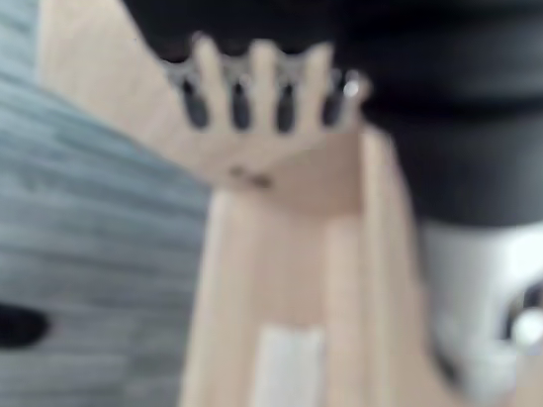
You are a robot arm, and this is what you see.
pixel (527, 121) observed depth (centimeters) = 7.9
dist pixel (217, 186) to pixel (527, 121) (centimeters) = 52.6
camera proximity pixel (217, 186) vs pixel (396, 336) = pixel (396, 336)
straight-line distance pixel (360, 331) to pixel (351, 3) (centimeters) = 56.2
